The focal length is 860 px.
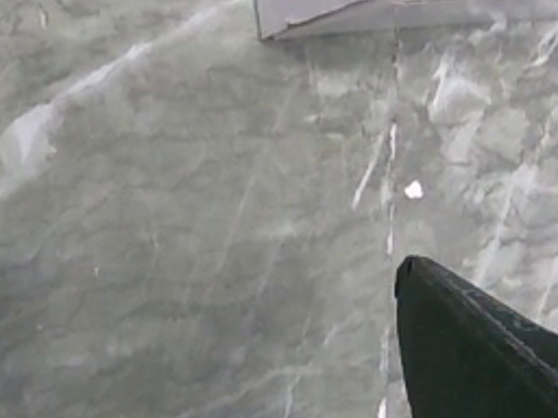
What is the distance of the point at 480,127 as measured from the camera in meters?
0.285

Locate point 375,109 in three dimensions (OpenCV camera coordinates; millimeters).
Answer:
(29, -31, 265)

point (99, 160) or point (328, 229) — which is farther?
point (328, 229)

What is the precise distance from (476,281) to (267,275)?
0.076 m

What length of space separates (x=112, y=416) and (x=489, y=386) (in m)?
0.143

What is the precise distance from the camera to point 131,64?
0.227m

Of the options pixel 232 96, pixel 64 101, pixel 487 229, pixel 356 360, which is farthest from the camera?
pixel 487 229

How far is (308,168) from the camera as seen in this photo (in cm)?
25.4

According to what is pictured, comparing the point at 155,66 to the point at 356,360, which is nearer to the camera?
the point at 155,66

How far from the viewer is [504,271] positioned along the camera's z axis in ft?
0.950

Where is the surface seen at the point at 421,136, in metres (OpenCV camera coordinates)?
(0.044, -0.023, 0.273)

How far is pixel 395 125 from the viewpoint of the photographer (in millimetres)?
269

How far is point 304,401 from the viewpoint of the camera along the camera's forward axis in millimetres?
254

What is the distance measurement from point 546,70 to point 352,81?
0.259ft

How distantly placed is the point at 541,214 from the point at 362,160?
0.074 m

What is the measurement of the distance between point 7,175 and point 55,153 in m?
0.014

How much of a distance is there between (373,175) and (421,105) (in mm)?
29

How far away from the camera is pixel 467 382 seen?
0.114 m

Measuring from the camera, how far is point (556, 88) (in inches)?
11.83

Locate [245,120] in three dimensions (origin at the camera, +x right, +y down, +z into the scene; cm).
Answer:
(-1.0, -2.5, 24.4)

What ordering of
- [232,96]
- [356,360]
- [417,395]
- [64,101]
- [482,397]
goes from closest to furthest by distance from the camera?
[482,397] < [417,395] < [64,101] < [232,96] < [356,360]

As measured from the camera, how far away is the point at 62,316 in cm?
21.9

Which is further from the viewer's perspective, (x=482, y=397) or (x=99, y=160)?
(x=99, y=160)
